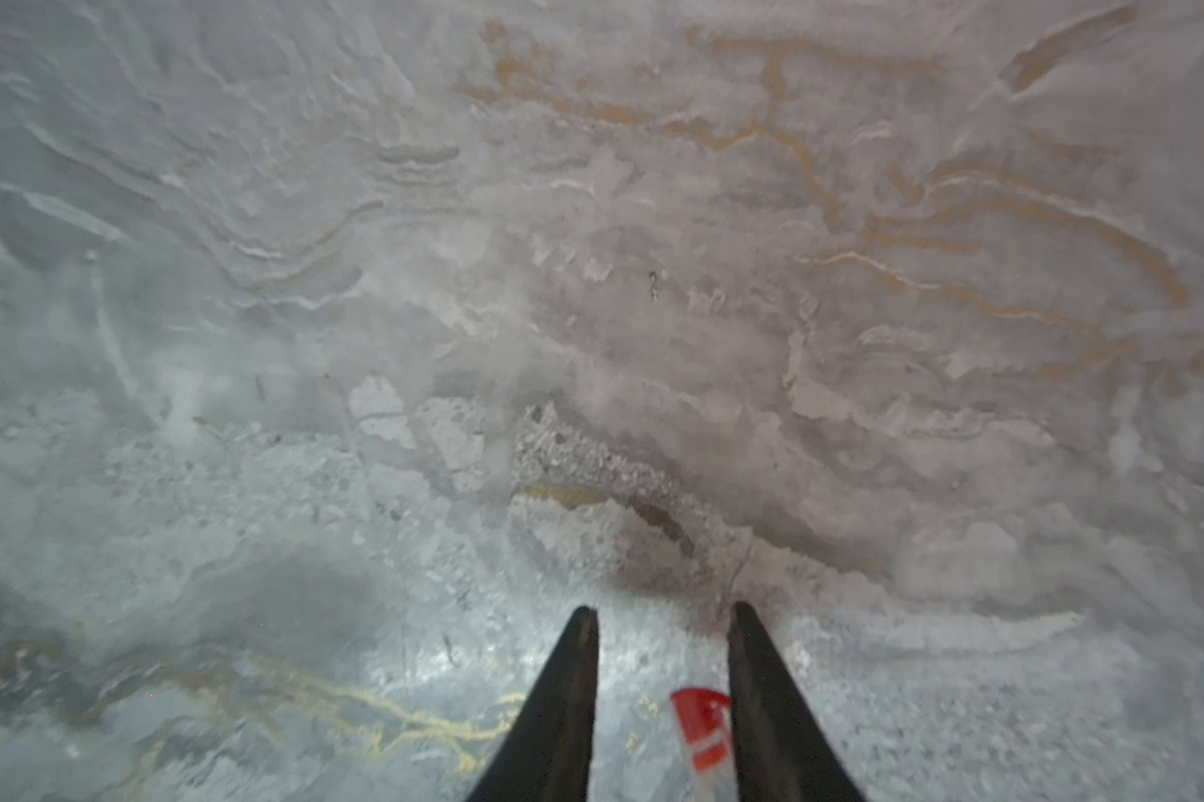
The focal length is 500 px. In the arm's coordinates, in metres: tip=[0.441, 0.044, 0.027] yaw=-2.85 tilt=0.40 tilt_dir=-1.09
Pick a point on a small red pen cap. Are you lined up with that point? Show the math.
Small red pen cap: pixel (702, 729)
Spot straight below the gripper: (674, 608)
Gap right in the image ≈ 0.007 m
Gap up in the image ≈ -0.026 m
Image right, in the arm's axes = (cos(yaw), sin(yaw)) = (cos(-2.85), sin(-2.85)) = (-0.958, -0.287)
Image up, in the arm's axes = (-sin(yaw), cos(yaw)) = (0.287, -0.958)
Move = gap right * image right + gap up * image up = 0.007 * (-0.958, -0.287) + (-0.026) * (0.287, -0.958) = (-0.014, 0.023) m
Goal = tip + move = (0.441, 0.044) + (-0.014, 0.023) = (0.427, 0.067) m
Length of the move = sqrt((-0.014)^2 + 0.023^2) = 0.027 m
Lined up (within 0.02 m)? 0.027 >= 0.02, so no
